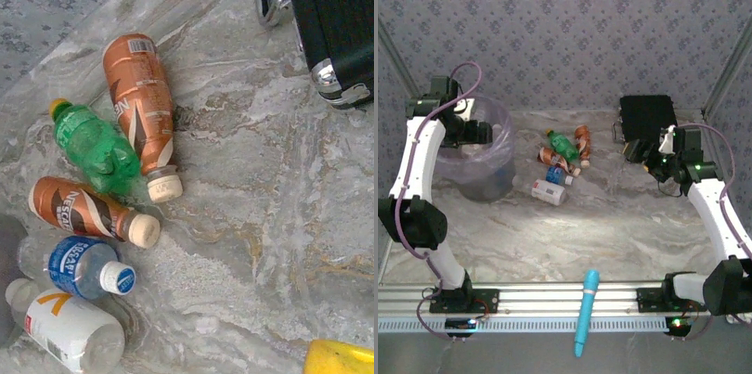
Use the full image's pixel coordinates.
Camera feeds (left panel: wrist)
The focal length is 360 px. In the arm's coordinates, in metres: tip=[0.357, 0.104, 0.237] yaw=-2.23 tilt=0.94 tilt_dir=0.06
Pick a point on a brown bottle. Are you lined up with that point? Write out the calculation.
Brown bottle: pixel (85, 209)
Spot straight below the gripper: (351, 319)
Offset right in the image ≈ -0.223 m
Offset up in the image ≈ 0.111 m
Image right, in the arm's axes = (cos(yaw), sin(yaw)) = (cos(-2.23), sin(-2.23)) = (-0.612, -0.790)
Image up, in the arm's axes = (-sin(yaw), cos(yaw)) = (0.790, -0.612)
Move = offset right × image right + offset up × image up = -0.223 × (-0.612, -0.790) + 0.111 × (0.790, -0.612) = (0.224, 0.108) m
Goal = tip + move = (0.357, 0.104) + (0.224, 0.108) = (0.581, 0.212) m
Distance to move = √(0.224² + 0.108²) = 0.249 m
Lined up (within 0.02 m)? 0.249 ≥ 0.02, so no
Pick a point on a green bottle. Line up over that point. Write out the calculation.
Green bottle: pixel (94, 144)
Spot straight below the gripper: (351, 319)
Offset right in the image ≈ -0.200 m
Offset up in the image ≈ 0.175 m
Image right, in the arm's axes = (cos(yaw), sin(yaw)) = (cos(-2.23), sin(-2.23)) = (-0.612, -0.790)
Image up, in the arm's axes = (-sin(yaw), cos(yaw)) = (0.790, -0.612)
Move = offset right × image right + offset up × image up = -0.200 × (-0.612, -0.790) + 0.175 × (0.790, -0.612) = (0.261, 0.051) m
Goal = tip + move = (0.357, 0.104) + (0.261, 0.051) = (0.618, 0.155) m
Distance to move = √(0.261² + 0.051²) = 0.266 m
Lined up before the move (within 0.02 m)? 0.266 ≥ 0.02, so no
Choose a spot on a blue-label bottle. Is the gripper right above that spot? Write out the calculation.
Blue-label bottle: pixel (82, 267)
Spot straight below the gripper: (351, 319)
Offset right in the image ≈ -0.220 m
Offset up in the image ≈ 0.050 m
Image right, in the arm's axes = (cos(yaw), sin(yaw)) = (cos(-2.23), sin(-2.23)) = (-0.612, -0.790)
Image up, in the arm's axes = (-sin(yaw), cos(yaw)) = (0.790, -0.612)
Move = offset right × image right + offset up × image up = -0.220 × (-0.612, -0.790) + 0.050 × (0.790, -0.612) = (0.174, 0.143) m
Goal = tip + move = (0.357, 0.104) + (0.174, 0.143) = (0.531, 0.247) m
Distance to move = √(0.174² + 0.143²) = 0.225 m
Lined up (within 0.02 m)? 0.225 ≥ 0.02, so no
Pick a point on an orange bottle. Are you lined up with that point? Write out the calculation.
Orange bottle: pixel (140, 102)
Spot straight below the gripper: (351, 319)
Offset right in the image ≈ -0.138 m
Offset up in the image ≈ 0.198 m
Image right, in the arm's axes = (cos(yaw), sin(yaw)) = (cos(-2.23), sin(-2.23)) = (-0.612, -0.790)
Image up, in the arm's axes = (-sin(yaw), cos(yaw)) = (0.790, -0.612)
Move = offset right × image right + offset up × image up = -0.138 × (-0.612, -0.790) + 0.198 × (0.790, -0.612) = (0.241, -0.012) m
Goal = tip + move = (0.357, 0.104) + (0.241, -0.012) = (0.598, 0.092) m
Distance to move = √(0.241² + (-0.012)²) = 0.241 m
Lined up (within 0.02 m)? 0.241 ≥ 0.02, so no
